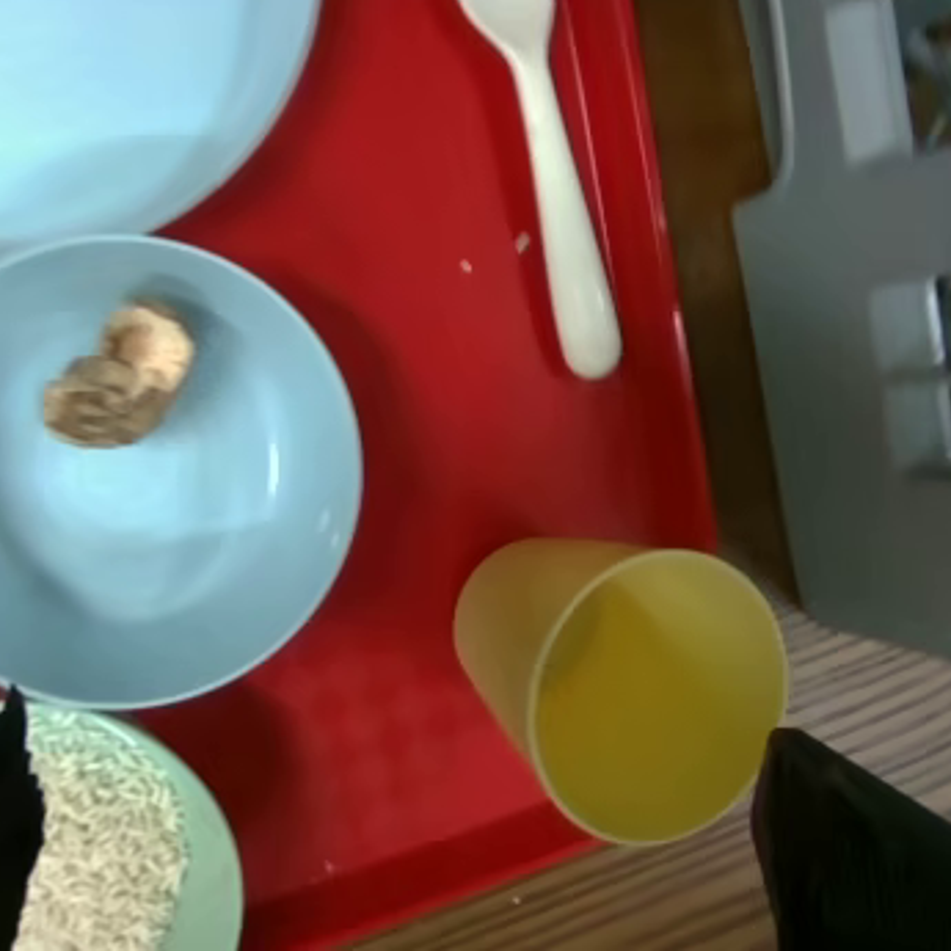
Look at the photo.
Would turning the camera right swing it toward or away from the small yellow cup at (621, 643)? Toward
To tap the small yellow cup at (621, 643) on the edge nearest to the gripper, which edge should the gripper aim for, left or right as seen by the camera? Left
